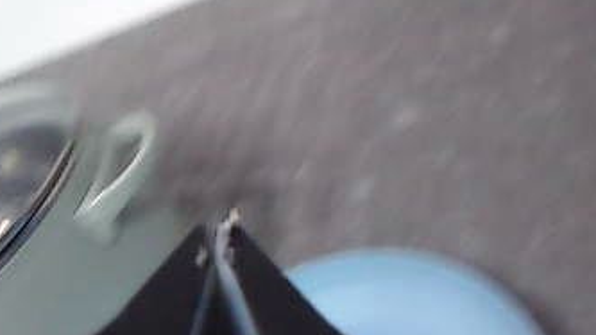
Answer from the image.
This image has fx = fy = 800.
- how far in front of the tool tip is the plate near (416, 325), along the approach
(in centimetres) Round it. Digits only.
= 19
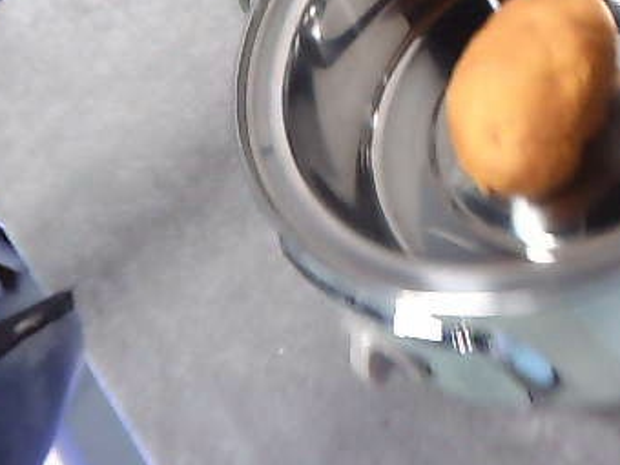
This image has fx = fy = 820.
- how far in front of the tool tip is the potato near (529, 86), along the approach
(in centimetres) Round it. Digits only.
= 19
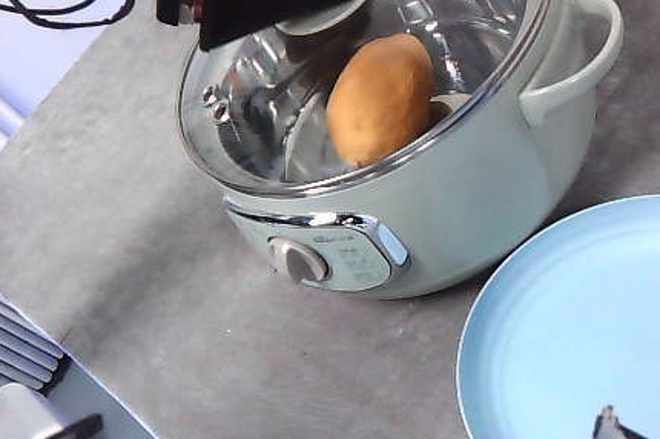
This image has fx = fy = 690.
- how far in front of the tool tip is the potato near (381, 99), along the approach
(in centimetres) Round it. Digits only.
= 32
